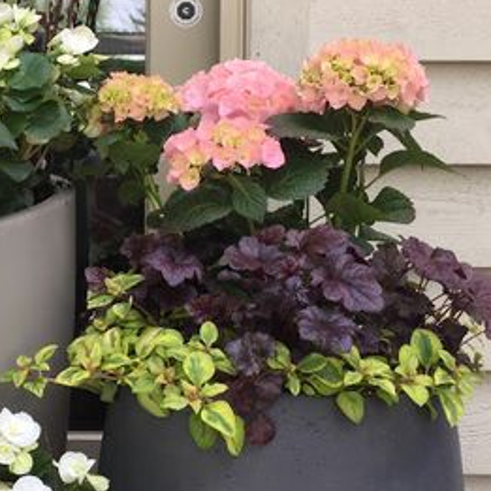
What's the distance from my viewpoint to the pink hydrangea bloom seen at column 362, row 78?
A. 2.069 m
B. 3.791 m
A
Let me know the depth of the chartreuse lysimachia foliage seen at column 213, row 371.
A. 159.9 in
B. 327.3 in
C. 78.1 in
C
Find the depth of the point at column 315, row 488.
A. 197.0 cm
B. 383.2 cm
A
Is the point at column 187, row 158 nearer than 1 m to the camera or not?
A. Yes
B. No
B
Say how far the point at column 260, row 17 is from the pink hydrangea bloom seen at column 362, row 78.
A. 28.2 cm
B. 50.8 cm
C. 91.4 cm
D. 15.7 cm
B
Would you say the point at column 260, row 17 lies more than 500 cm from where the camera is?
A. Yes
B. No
B
